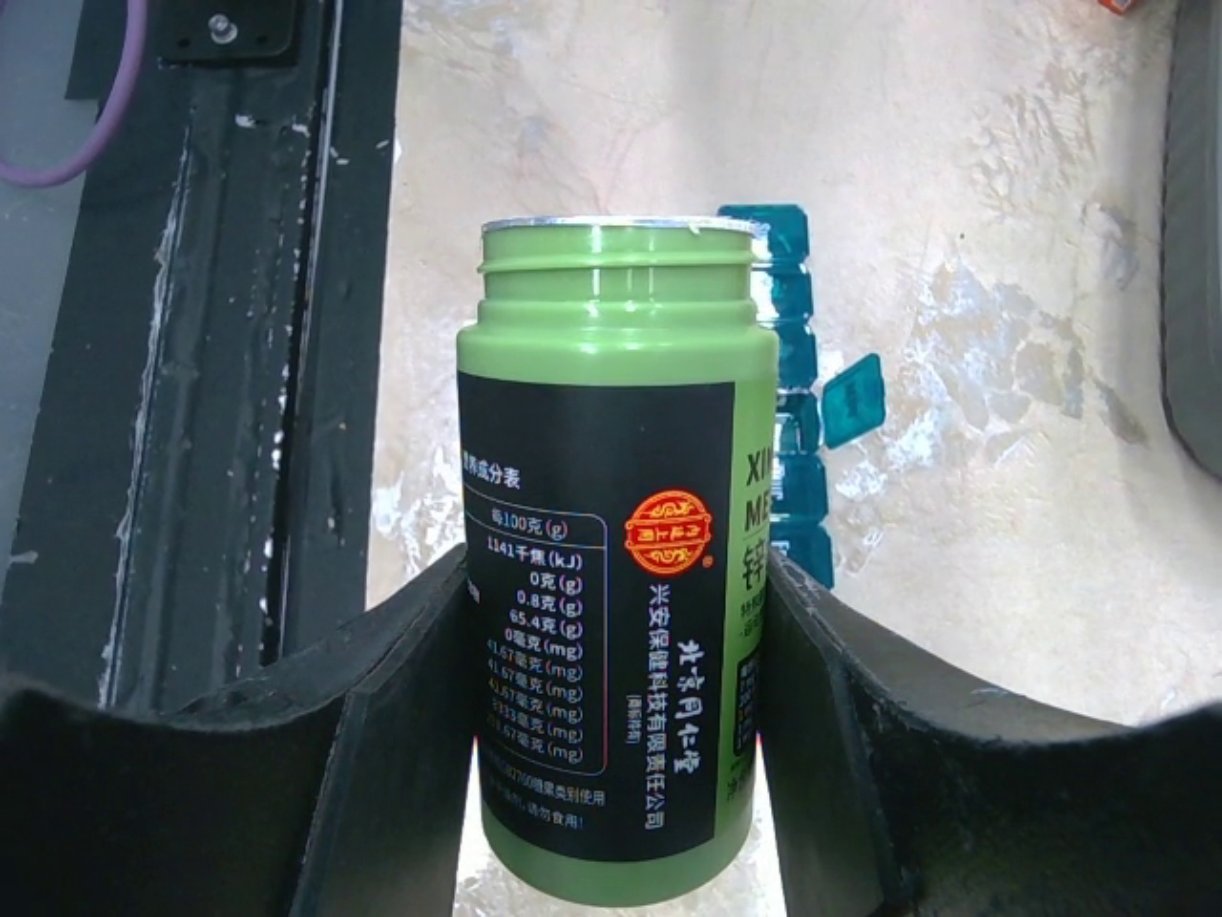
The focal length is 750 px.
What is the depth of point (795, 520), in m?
0.293
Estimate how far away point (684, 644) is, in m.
0.106
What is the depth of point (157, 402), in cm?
33.3
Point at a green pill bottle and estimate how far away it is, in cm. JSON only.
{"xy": [617, 362], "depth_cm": 9.4}
